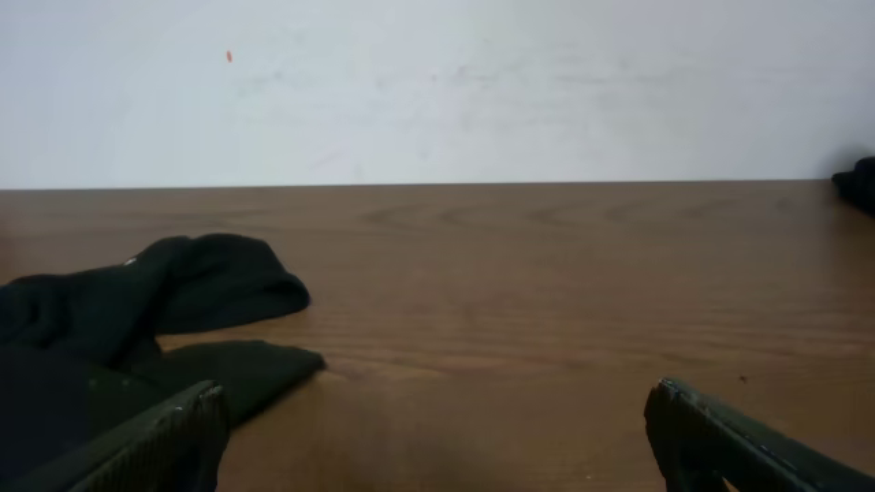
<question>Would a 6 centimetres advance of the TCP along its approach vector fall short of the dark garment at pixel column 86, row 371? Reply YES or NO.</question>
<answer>YES.</answer>
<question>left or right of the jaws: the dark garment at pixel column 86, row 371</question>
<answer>left</answer>
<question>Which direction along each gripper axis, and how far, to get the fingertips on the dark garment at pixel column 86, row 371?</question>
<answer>Left 19.9 centimetres, down 10.0 centimetres, forward 12.0 centimetres.</answer>
